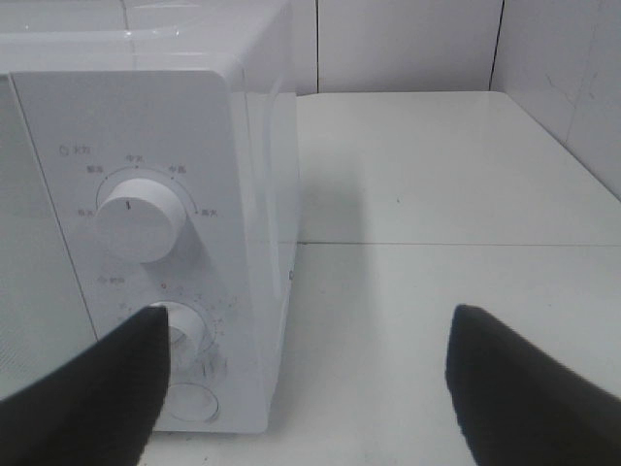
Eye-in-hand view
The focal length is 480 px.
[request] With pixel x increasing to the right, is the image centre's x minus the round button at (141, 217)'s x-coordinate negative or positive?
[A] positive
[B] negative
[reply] [A] positive
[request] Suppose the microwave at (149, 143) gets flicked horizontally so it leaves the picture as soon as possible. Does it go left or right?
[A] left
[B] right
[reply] [A] left
